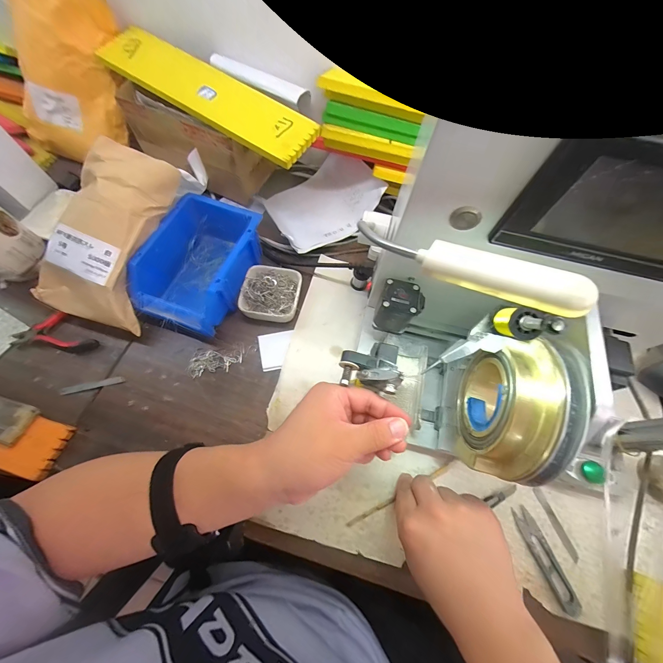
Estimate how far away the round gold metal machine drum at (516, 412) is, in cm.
23.9
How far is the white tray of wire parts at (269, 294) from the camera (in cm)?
43.0
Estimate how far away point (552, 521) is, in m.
0.34
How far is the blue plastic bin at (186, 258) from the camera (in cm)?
42.8
